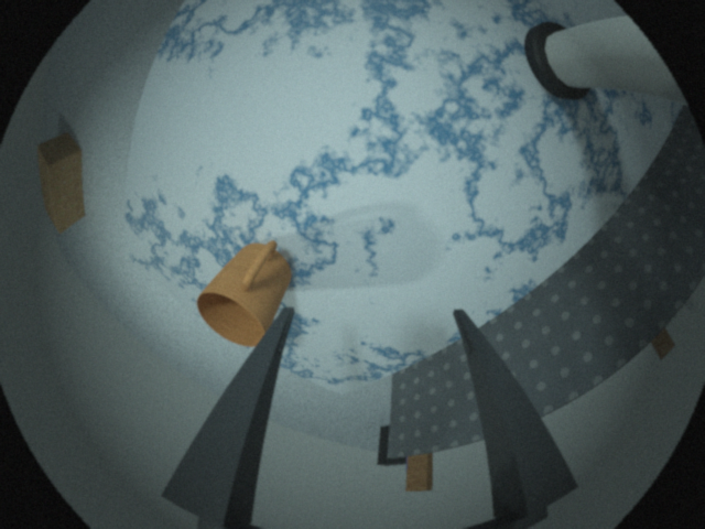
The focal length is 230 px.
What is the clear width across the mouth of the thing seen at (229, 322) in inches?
3.5
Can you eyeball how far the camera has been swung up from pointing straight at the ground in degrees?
36
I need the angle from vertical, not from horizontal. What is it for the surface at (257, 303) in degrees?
1
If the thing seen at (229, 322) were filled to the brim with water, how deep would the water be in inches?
3.7
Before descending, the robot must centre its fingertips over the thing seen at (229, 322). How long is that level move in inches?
7.0
